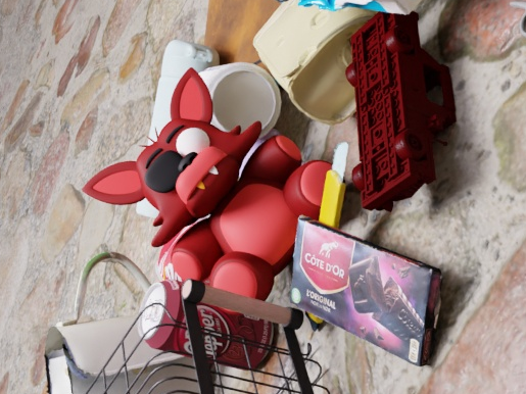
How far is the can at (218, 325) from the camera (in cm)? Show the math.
Edges: (141, 305), (267, 358)
Physical size across the view ≈ 12.3 cm
Size in the image = √((267 - 141)² + (358 - 305)²) = 137 px
Focal length ≈ 940 px
Distance from the camera = focal length · physical size / size in the image = 940 · 12.3 / 137 = 84.4 cm
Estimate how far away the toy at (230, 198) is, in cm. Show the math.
Edges: (88, 181), (267, 299)
Physical size across the view ≈ 19.0 cm
Size in the image = √((267 - 88)² + (299 - 181)²) = 214 px
Distance from the camera = focal length · physical size / size in the image = 940 · 19.0 / 214 = 83.5 cm
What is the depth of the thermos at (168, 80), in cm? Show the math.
Edges: (203, 45), (135, 211)
Physical size across the view ≈ 20.7 cm
Size in the image = √((203 - 135)² + (211 - 45)²) = 179 px
Distance from the camera = focal length · physical size / size in the image = 940 · 20.7 / 179 = 108.7 cm
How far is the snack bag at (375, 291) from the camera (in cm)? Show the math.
Edges: (292, 264), (436, 320)
Physical size across the view ≈ 11.8 cm
Size in the image = √((436 - 292)² + (320 - 264)²) = 155 px
Distance from the camera = focal length · physical size / size in the image = 940 · 11.8 / 155 = 71.6 cm
